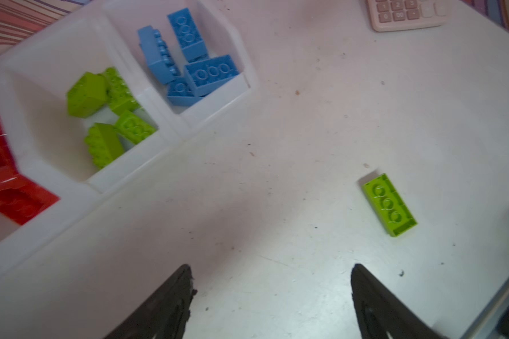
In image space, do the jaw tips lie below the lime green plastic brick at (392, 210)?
yes
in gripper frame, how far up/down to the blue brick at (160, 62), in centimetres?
up: 9.0
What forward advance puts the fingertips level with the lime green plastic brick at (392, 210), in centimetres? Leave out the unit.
12.0
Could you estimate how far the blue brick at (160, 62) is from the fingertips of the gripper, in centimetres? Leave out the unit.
25.7
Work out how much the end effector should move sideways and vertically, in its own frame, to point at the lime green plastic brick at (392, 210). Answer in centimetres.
right: 14.6; down: 5.8
